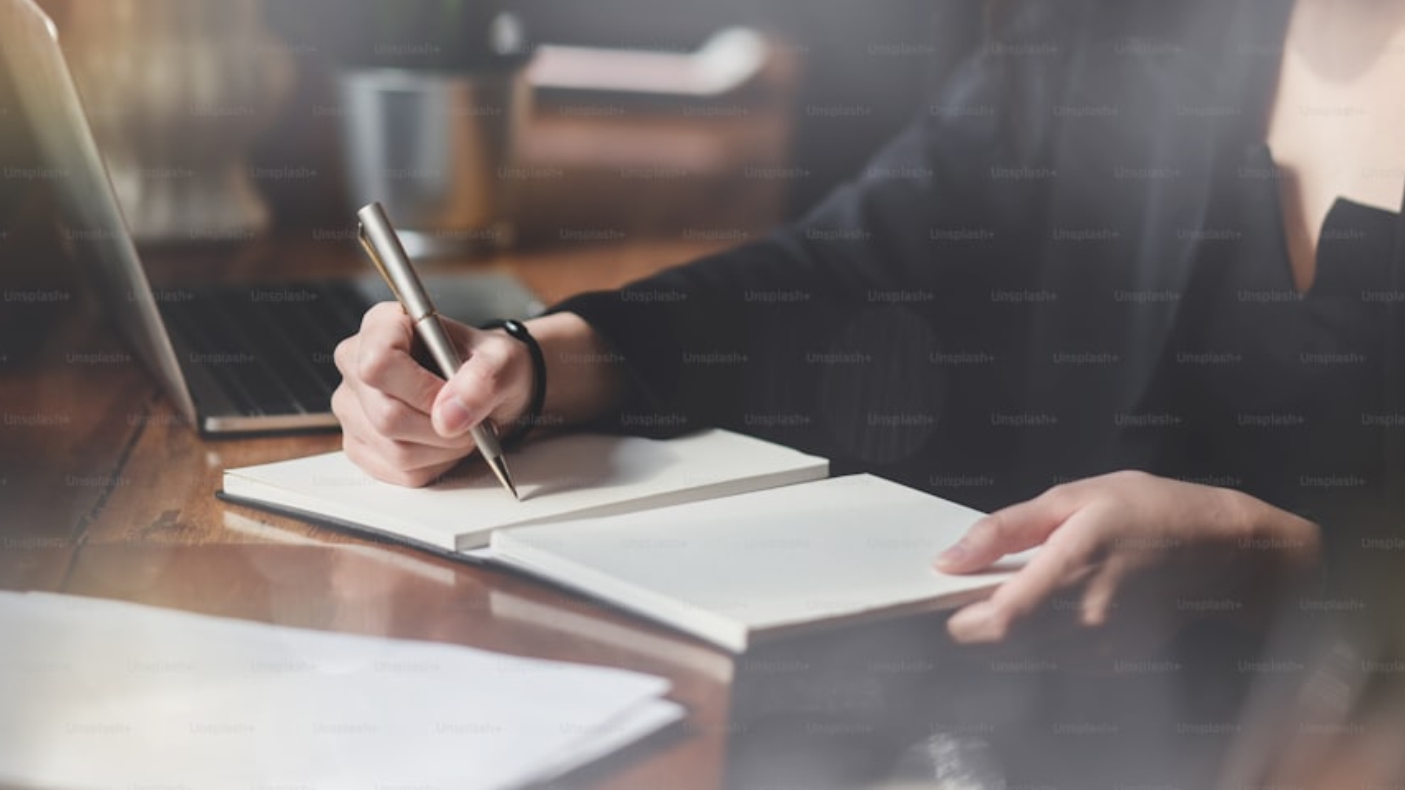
Operator: Measured side to side, is the plant pot @ (435, 152) larger than 0.2 meters?
Robot: no
Operator: Can I get the width of the silver pen @ (425, 321)?
Robot: about 0.009 meters
Operator: Longest side of the silver pen @ (425, 321) — how long?
Robot: about 0.140 meters
Operator: Find the depth of the plant pot @ (435, 152).
Robot: about 1.056 meters
Operator: longest dimension the open notebook @ (665, 529)
Robot: about 0.329 meters
